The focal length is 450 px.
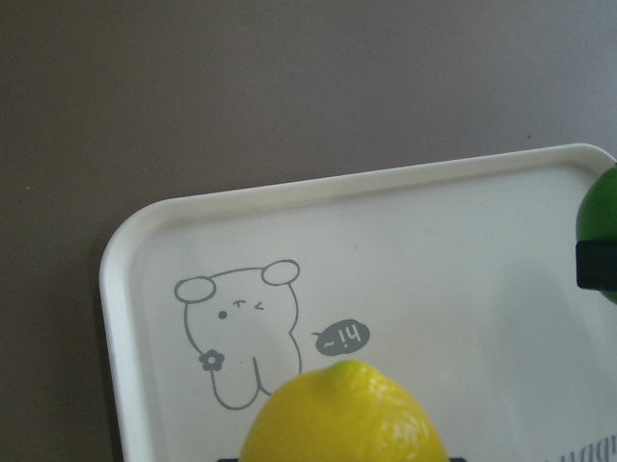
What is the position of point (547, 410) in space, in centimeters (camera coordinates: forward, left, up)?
(24.2, -12.9, -9.6)

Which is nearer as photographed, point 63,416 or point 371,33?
point 63,416

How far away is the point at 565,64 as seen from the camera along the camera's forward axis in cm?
30.5

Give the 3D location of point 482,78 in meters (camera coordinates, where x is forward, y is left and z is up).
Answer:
(0.283, -0.110, 0.098)

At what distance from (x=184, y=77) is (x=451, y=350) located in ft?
0.656

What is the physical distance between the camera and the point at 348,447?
14.6 centimetres

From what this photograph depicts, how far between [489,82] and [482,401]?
7.58 inches

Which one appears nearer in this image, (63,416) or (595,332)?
(63,416)

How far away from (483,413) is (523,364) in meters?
0.037

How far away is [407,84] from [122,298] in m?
0.197

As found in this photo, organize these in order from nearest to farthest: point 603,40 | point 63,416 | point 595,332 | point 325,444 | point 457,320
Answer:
1. point 325,444
2. point 63,416
3. point 457,320
4. point 595,332
5. point 603,40

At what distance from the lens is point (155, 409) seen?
194 mm

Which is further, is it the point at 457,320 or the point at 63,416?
the point at 457,320

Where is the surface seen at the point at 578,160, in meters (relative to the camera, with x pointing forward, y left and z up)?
(0.282, -0.170, 0.046)

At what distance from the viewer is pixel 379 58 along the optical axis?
267 millimetres

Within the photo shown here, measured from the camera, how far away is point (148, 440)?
0.191 metres

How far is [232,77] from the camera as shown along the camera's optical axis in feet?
0.787

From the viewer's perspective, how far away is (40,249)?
0.650 feet

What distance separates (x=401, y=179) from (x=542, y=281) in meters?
0.103

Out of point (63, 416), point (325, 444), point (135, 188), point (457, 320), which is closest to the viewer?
point (325, 444)

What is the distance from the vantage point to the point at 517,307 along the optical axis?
252 mm

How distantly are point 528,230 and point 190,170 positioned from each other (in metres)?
0.196

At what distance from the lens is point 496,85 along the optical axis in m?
0.286
